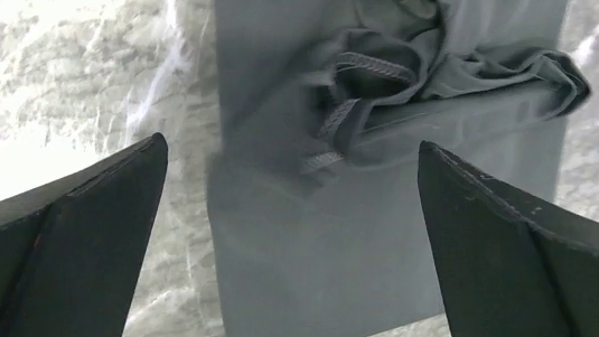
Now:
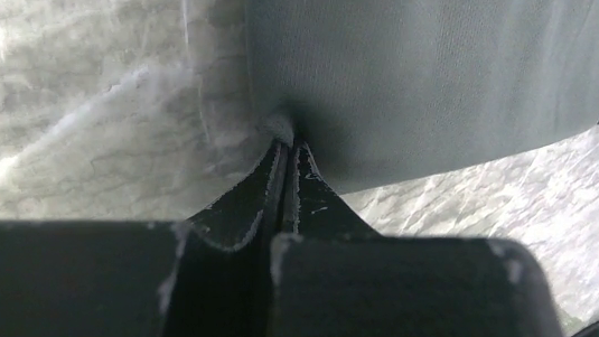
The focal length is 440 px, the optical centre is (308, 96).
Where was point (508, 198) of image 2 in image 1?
out of view
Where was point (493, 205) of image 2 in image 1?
out of view
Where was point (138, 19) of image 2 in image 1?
[165, 269]
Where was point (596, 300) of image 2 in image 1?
out of view
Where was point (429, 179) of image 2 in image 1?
out of view
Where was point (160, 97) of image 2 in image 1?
[177, 304]
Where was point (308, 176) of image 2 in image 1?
on the gripper
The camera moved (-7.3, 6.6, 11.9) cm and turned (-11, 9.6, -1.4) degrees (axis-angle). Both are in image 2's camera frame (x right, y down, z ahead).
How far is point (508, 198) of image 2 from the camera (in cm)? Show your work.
Same point in image 1: out of view, so can't triangulate
Depth ≈ 24.3 cm
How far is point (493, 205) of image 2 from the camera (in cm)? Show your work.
Same point in image 1: out of view, so can't triangulate
Depth ≈ 23.7 cm
